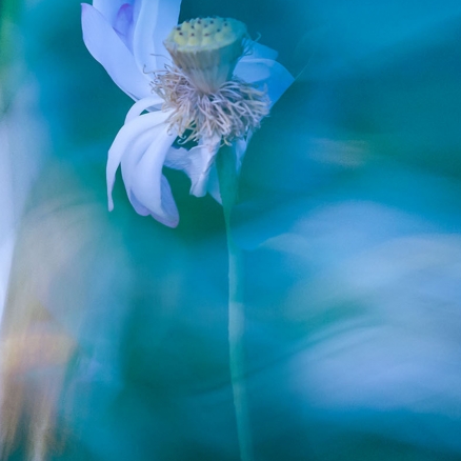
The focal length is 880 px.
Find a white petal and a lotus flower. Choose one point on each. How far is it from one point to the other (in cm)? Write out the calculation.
White petal: at (151, 174), depth ~ 38.4 cm
Lotus flower: at (176, 85), depth ~ 37.7 cm
Gap in the image plane ~ 4.0 cm
Depth gap = 38.4 - 37.7 = 0.7 cm
Total distance = sqrt(gap in the image plane**2 + depth gap**2) = sqrt(4.0**2 + 0.7**2) = 4.1 cm
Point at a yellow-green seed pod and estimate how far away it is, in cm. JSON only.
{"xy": [206, 49], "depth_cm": 36.7}
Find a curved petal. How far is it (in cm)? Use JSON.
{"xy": [124, 144], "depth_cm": 39.0}
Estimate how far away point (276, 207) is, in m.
0.385
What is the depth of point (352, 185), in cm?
38.0
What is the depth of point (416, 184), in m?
0.374
